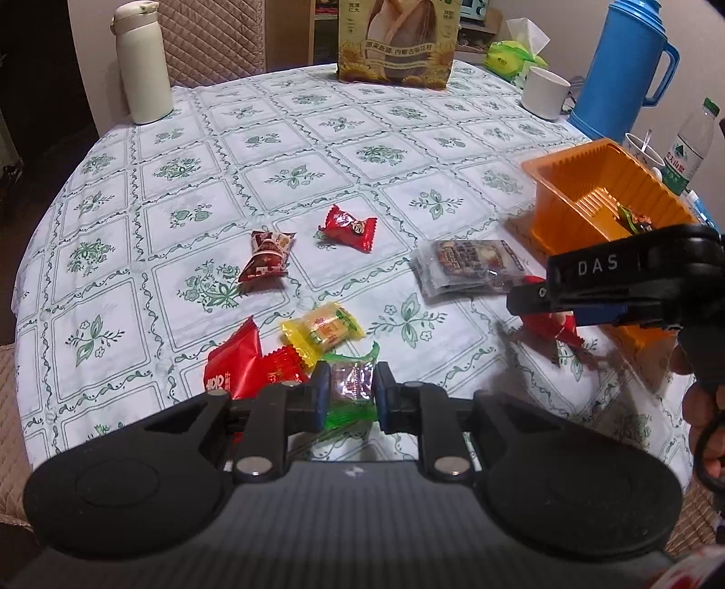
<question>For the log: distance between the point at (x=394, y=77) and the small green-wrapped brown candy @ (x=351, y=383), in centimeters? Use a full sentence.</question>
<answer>The real-world distance between the point at (x=394, y=77) and the small green-wrapped brown candy @ (x=351, y=383) is approximately 50.9 cm.</answer>
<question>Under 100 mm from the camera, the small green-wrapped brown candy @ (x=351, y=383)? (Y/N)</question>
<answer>N</answer>
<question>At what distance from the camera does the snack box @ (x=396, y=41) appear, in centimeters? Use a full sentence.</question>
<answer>Relative to the camera, the snack box @ (x=396, y=41) sits at a depth of 41.0 cm.</answer>
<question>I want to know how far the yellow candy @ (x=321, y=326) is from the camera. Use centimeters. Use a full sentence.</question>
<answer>In this image, the depth of the yellow candy @ (x=321, y=326) is roughly 19.2 cm.</answer>
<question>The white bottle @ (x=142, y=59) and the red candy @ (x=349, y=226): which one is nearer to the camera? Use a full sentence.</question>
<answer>Of the white bottle @ (x=142, y=59) and the red candy @ (x=349, y=226), the one in front from the camera's view is the red candy.</answer>
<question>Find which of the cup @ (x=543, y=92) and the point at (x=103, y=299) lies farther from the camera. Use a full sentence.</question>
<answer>Of the cup @ (x=543, y=92) and the point at (x=103, y=299), the more distant from the viewpoint is the cup @ (x=543, y=92).</answer>
